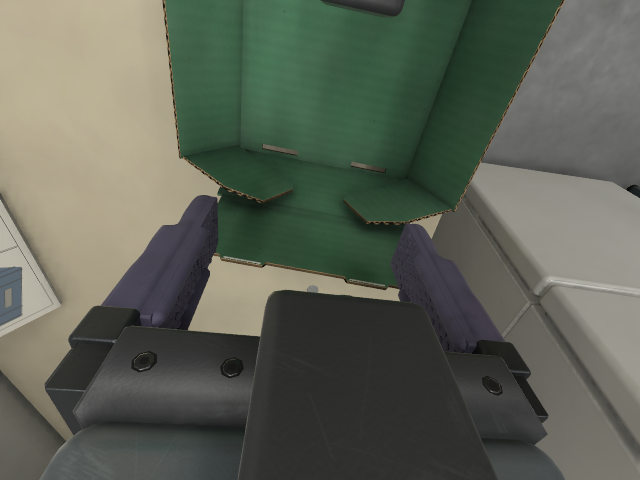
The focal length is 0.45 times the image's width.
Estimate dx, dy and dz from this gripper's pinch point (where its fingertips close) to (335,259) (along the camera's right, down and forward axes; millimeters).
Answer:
(15, 17, 45)

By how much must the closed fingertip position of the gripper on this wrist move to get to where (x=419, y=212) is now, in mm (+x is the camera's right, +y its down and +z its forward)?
(82, -17, 73)

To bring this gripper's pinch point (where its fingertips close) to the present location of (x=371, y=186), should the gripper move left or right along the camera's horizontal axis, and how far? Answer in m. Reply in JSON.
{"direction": "right", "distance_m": 0.050}

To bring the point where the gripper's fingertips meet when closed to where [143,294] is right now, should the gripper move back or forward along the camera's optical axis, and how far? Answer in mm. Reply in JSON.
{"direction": "back", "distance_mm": 70}

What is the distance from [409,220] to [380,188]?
0.152 ft

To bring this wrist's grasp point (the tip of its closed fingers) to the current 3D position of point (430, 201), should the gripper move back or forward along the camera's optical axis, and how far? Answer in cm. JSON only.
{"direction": "forward", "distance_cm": 8.6}

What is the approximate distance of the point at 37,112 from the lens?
265 mm

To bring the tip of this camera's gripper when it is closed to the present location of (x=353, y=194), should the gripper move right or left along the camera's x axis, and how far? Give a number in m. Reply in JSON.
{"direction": "right", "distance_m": 0.032}

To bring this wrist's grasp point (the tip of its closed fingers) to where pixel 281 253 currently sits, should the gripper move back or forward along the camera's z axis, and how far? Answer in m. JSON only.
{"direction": "forward", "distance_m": 0.041}

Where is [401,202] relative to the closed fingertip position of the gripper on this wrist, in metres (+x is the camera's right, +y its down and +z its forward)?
(0.070, -0.026, 0.083)

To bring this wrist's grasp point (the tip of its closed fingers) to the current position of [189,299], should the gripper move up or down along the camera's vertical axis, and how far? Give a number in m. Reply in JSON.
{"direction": "down", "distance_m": 0.027}

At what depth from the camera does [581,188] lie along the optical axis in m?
0.990

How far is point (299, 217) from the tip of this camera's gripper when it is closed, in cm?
7.4

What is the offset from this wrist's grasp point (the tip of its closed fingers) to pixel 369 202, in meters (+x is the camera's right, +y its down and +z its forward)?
(0.044, -0.026, 0.081)

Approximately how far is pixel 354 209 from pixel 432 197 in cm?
7.0

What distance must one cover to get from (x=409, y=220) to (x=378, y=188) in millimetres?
47

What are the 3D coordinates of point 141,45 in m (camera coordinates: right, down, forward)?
(-0.137, -0.149, 0.230)

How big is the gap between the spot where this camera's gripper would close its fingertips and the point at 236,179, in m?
0.098

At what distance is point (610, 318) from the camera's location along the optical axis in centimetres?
50.2

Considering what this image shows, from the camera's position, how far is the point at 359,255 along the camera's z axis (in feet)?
0.689
